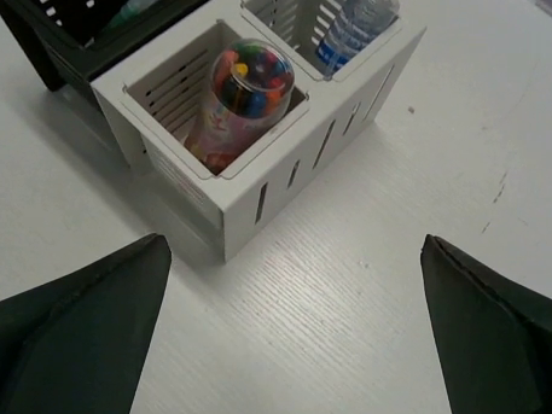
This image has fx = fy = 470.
**Question:** What is the range offset of pixel 15,208 behind pixel 74,292? Use centimetres. Tell me briefly.
**Answer:** Estimated 27.5 centimeters.

**Question:** Tell me the distance from the camera to pixel 104,64. Use centimetres. Tell me briefly.
**Answer:** Somewhere near 27.6 centimeters.

**Question:** What's farther from the viewpoint: pixel 140,314 or pixel 434,27? Tell me briefly.
**Answer:** Pixel 434,27 is the farther one.

**Question:** Need depth of pixel 13,109 from the camera. Use centimetres. Tell me briefly.
**Answer:** Somewhere near 40.2 centimeters.

**Question:** What depth does the camera see pixel 477,186 at? Use centimetres. Tell me briefly.
**Answer:** Around 41.6 centimeters.

**Question:** How far do you reckon pixel 104,64 is from pixel 13,109? Use centimetres. Tell me briefly.
**Answer:** About 17.2 centimeters, straight-line.

**Question:** Kindly provide the distance between pixel 15,208 and pixel 74,292. Use centimetres. Tell me briefly.
**Answer:** Around 31.7 centimeters.

